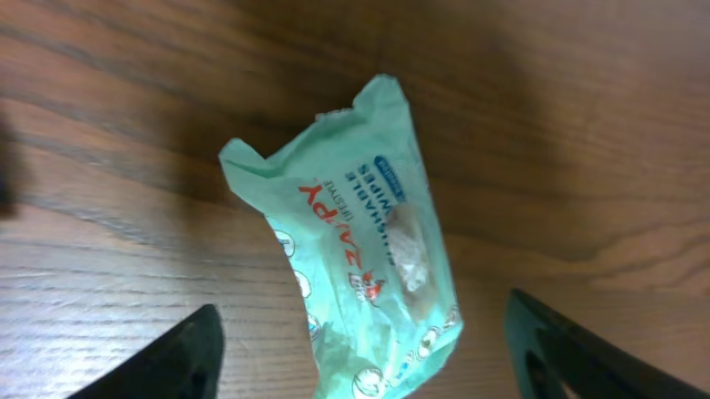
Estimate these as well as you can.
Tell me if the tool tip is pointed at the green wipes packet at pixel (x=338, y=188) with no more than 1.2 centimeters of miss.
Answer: Nope
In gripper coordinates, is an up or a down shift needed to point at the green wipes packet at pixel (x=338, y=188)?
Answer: Up
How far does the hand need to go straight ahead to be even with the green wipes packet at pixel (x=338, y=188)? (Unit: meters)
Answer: 0.028 meters
